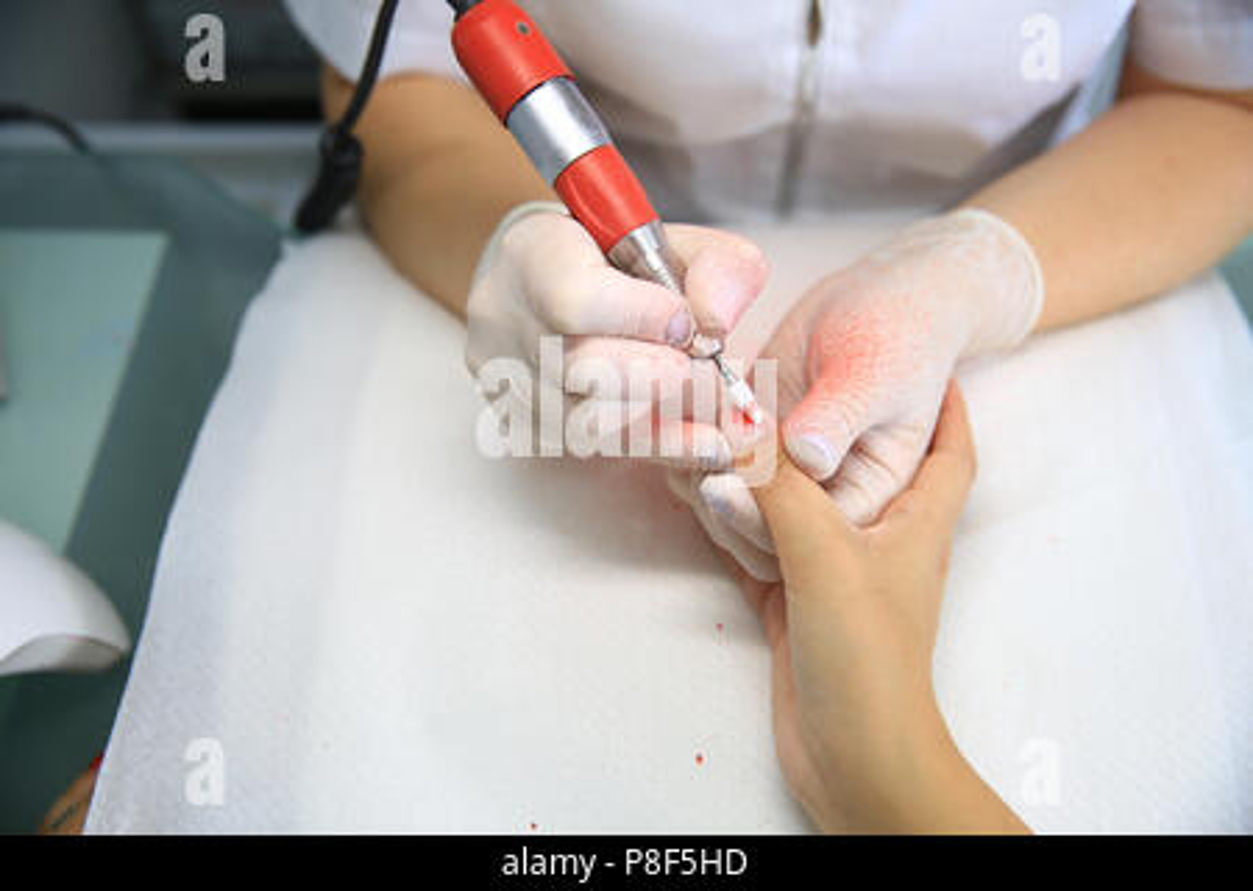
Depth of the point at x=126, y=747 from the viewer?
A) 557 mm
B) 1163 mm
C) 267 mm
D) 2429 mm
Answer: A) 557 mm
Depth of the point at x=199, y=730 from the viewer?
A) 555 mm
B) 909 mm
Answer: A) 555 mm
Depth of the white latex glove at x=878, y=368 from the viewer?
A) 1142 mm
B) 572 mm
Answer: B) 572 mm
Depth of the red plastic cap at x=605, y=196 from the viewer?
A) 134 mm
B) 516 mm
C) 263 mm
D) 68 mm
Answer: B) 516 mm
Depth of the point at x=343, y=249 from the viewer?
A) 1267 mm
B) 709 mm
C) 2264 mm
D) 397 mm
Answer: B) 709 mm
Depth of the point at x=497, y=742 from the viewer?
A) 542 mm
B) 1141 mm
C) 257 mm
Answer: A) 542 mm
